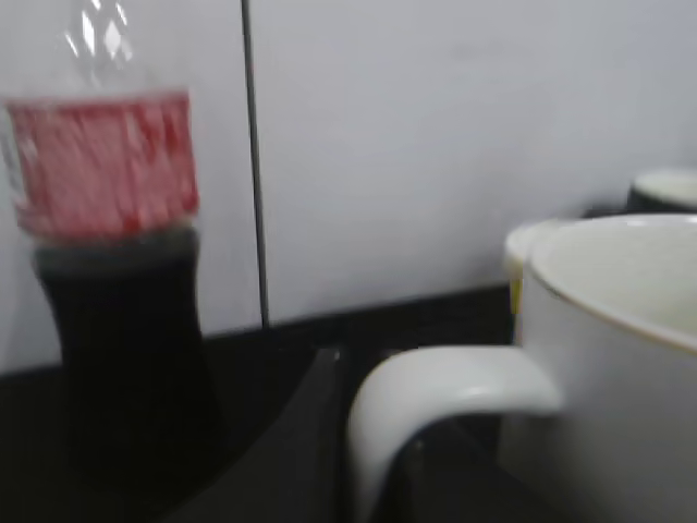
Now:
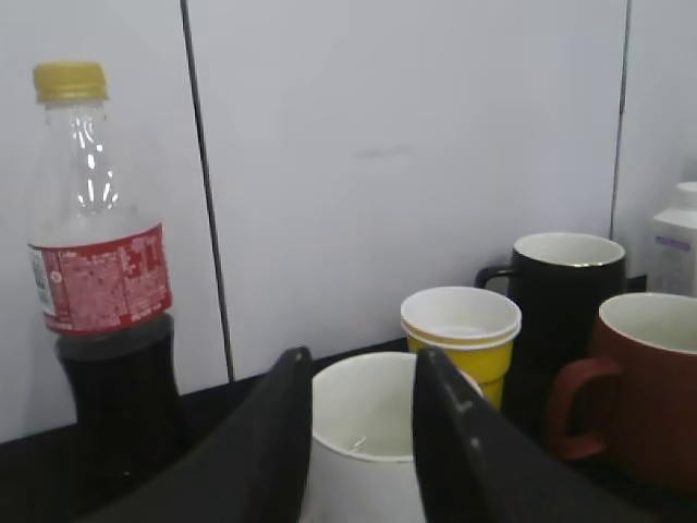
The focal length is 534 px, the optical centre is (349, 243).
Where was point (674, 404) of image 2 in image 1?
out of view
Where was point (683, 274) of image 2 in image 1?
out of view
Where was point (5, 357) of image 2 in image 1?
out of view
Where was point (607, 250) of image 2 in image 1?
out of view
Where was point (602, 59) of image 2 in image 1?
out of view
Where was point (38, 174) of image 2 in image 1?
out of view
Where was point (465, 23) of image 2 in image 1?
out of view
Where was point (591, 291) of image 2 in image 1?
out of view
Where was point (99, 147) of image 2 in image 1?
out of view
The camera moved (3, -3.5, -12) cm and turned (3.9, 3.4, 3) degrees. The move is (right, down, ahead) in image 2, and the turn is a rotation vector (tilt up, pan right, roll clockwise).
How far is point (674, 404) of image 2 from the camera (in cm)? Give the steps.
Same point in image 1: out of view, so can't triangulate
Estimated depth ≈ 28.9 cm
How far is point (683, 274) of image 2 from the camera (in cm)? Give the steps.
Same point in image 1: out of view, so can't triangulate
Estimated depth ≈ 47.7 cm
